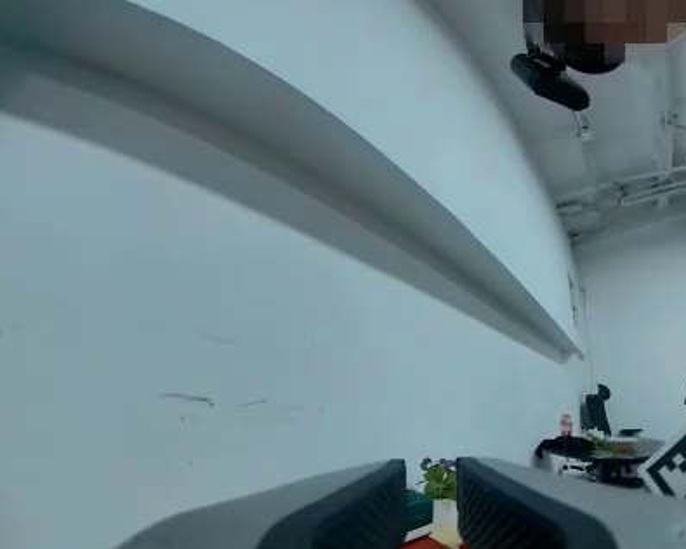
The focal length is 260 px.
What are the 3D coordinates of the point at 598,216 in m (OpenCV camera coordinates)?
(2.752, -0.830, 2.066)

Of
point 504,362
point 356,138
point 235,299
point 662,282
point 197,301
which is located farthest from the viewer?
point 662,282

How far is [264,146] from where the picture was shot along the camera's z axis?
1.846ft

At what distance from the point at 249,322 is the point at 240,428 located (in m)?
0.177

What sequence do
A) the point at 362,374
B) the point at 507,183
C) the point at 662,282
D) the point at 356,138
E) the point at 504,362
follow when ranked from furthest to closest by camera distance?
the point at 662,282
the point at 507,183
the point at 504,362
the point at 362,374
the point at 356,138

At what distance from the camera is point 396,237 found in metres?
0.736

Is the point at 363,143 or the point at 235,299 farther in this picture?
the point at 363,143

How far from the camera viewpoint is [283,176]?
580mm

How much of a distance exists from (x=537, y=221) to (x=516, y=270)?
0.739 meters

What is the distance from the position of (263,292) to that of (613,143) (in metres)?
2.990

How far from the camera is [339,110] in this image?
479 millimetres

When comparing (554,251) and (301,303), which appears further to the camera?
(554,251)

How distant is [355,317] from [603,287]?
3.282 meters

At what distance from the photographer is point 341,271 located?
60.1 centimetres

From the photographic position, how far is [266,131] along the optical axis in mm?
529

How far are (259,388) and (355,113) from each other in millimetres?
535

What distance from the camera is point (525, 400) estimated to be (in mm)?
1022

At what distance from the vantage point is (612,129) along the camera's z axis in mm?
1425

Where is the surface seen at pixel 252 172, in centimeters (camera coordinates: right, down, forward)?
(-18.4, -20.3, 54.0)

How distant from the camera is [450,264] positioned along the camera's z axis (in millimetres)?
856

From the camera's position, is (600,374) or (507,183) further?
(600,374)

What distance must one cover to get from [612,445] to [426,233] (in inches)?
58.21

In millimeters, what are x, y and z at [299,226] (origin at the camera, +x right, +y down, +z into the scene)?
(-91, -100, 571)
